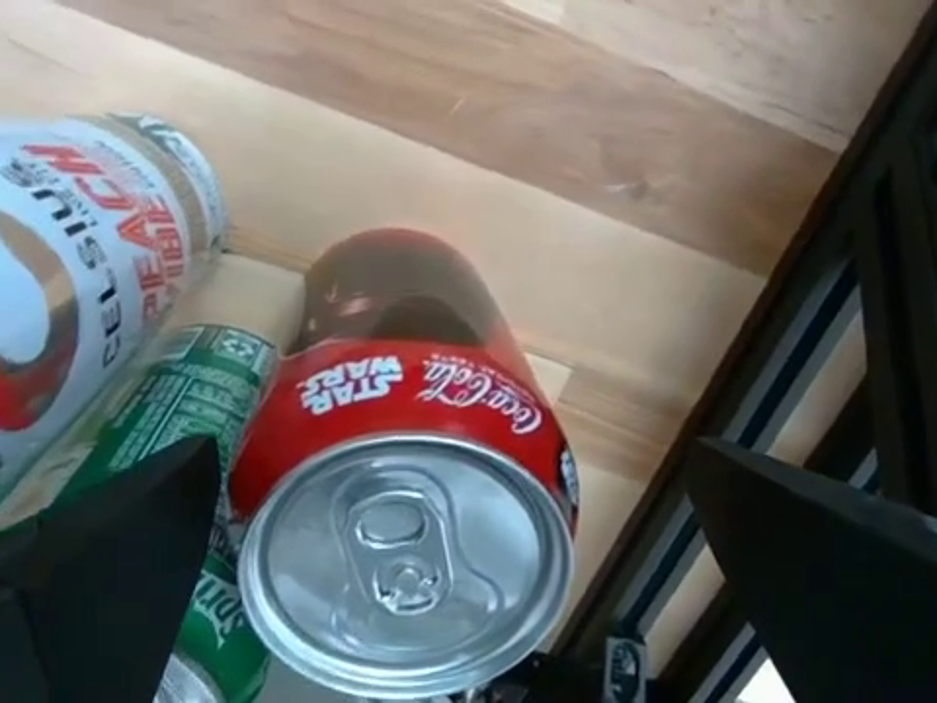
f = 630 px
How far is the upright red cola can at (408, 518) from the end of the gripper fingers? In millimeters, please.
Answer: ~15 millimeters.
